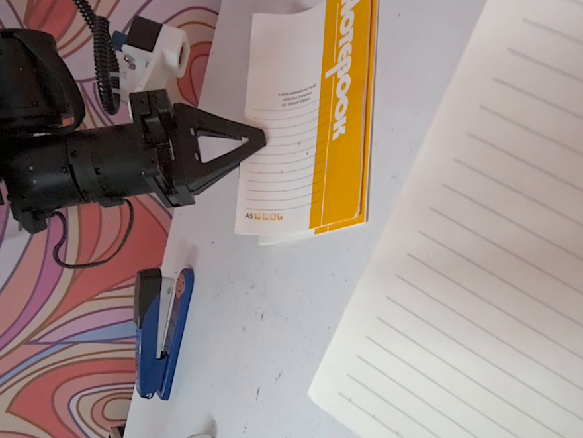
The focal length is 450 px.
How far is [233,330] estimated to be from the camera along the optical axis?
453mm

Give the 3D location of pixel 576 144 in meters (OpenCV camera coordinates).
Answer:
(0.089, -0.022, 0.130)

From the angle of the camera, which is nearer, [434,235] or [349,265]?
[434,235]

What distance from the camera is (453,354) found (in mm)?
147

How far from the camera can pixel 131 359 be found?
0.727 meters

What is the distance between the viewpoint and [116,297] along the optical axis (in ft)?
2.314

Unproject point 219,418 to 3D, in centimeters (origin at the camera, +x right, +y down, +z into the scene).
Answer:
(-6.9, 18.5, 44.0)

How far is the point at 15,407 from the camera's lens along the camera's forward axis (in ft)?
2.161

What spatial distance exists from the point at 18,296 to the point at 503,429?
2.196 feet

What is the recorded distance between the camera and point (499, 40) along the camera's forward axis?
139mm

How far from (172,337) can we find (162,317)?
0.027 metres

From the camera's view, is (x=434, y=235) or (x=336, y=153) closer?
(x=434, y=235)

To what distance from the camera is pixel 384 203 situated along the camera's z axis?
0.307m

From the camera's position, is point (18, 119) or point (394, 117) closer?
point (394, 117)

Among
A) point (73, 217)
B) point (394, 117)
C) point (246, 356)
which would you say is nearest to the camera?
point (394, 117)

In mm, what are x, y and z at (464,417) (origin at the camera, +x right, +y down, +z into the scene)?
(62, 65, 146)

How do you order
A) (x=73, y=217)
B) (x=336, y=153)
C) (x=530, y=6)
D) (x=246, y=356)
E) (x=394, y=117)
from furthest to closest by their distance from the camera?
(x=73, y=217), (x=246, y=356), (x=336, y=153), (x=394, y=117), (x=530, y=6)

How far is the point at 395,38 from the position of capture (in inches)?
13.15

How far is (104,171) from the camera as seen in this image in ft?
1.275

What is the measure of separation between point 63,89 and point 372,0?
0.845 feet

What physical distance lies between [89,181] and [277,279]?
6.74 inches

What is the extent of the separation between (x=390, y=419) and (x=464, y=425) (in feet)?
0.086

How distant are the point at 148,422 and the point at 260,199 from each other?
350 millimetres
